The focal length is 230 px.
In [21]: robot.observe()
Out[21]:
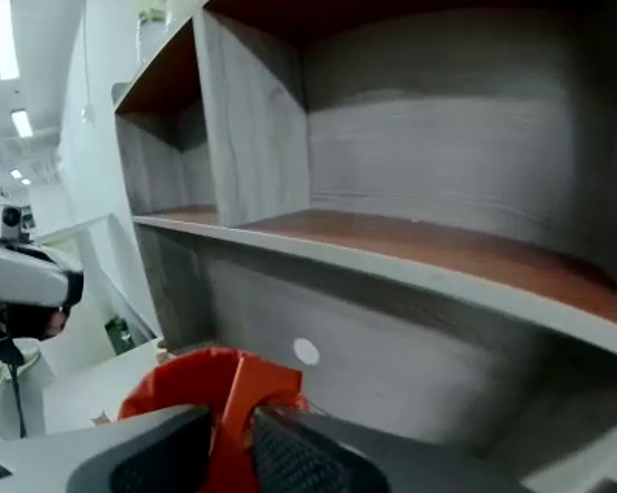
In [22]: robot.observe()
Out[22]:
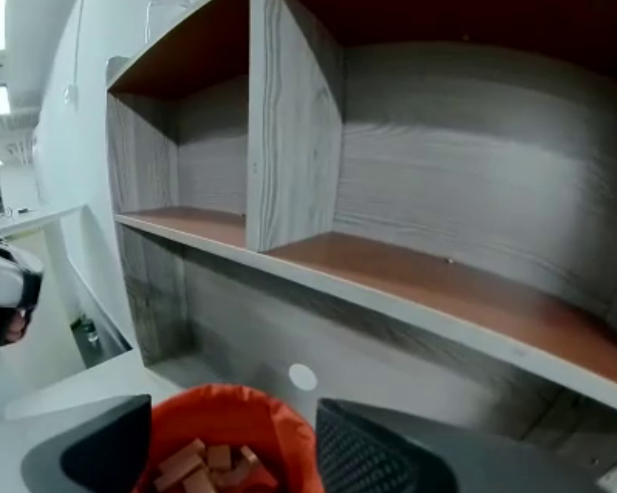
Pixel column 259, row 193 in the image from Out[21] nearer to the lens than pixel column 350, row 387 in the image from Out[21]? yes
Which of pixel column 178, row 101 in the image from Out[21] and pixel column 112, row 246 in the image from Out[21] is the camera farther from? pixel column 112, row 246 in the image from Out[21]
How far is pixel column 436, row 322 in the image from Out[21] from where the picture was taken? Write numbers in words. nine inches
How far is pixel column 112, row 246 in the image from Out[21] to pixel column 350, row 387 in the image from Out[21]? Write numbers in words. fifty-five inches
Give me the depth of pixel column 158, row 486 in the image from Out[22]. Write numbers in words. five inches
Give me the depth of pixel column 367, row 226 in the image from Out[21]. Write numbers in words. eight inches
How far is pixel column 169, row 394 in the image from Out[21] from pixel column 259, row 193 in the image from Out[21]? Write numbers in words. nine inches
